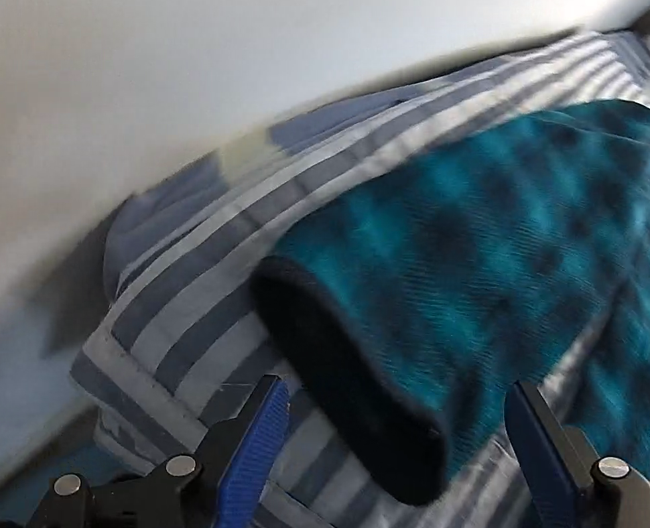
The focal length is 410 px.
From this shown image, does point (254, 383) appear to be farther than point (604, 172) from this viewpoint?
No

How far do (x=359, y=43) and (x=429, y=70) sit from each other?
120 millimetres

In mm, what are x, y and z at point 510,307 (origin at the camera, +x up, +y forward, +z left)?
(-22, 198, -95)

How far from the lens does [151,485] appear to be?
69 millimetres

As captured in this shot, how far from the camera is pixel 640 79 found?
60.8cm

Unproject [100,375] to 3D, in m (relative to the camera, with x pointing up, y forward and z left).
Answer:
(-0.038, 0.128, 0.081)

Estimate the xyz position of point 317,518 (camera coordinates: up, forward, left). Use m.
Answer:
(-0.096, 0.136, 0.006)

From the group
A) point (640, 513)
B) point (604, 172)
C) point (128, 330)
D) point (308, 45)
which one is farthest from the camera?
point (604, 172)

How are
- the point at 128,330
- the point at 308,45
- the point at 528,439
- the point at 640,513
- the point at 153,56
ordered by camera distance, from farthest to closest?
1. the point at 308,45
2. the point at 128,330
3. the point at 153,56
4. the point at 528,439
5. the point at 640,513

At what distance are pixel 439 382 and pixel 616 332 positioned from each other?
0.501 feet

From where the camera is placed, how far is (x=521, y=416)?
0.09 m

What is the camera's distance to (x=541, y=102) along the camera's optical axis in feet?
0.99

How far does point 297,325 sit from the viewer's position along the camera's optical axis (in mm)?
148

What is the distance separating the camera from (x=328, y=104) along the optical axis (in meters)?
0.24

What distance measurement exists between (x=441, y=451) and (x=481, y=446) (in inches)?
1.86

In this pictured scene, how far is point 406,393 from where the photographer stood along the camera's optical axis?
139 millimetres

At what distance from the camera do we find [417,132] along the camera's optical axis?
0.22 m

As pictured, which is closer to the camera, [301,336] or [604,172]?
[301,336]

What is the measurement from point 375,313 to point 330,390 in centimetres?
3.7

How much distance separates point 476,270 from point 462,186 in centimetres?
4.9

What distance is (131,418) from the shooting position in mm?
127

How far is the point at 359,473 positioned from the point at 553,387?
0.411ft
